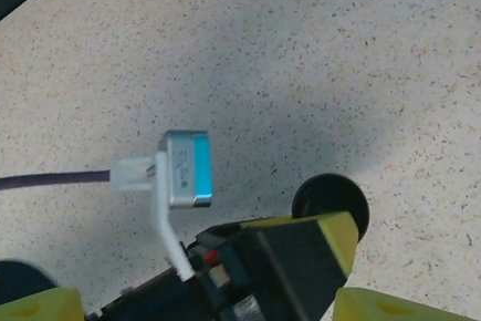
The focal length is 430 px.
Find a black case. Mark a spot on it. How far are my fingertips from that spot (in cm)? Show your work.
Where the fingertips would meet: at (207, 309), depth ~ 9.3 cm
Black case: at (330, 199), depth ~ 27.1 cm
Ahead = object depth - fingertip depth = 27.1 - 9.3 = 17.8 cm
Right of the fingertips ~ 8.0 cm
Down from the fingertips ~ -0.2 cm
Straight-line distance = sqrt(ahead**2 + right**2 + down**2) = sqrt(17.8**2 + 8.0**2 + (-0.2)**2) = 19.5 cm
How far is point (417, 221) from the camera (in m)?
0.319
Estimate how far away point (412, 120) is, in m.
0.333
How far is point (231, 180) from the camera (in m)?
0.391
